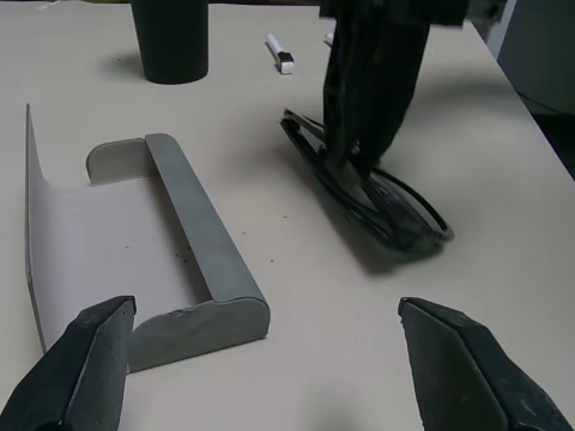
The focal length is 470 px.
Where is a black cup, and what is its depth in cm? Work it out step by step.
Location: (173, 22)
Edge pixels: (138, 39), (207, 39)
Size in pixels = 207 - 138 = 69 px
True size: about 6.1 cm
Distance = focal length * true size / size in pixels = 470 * 6.1 / 69 = 41.6 cm
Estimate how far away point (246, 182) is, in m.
0.285
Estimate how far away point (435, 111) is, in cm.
35.5
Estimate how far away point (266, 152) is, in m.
0.315
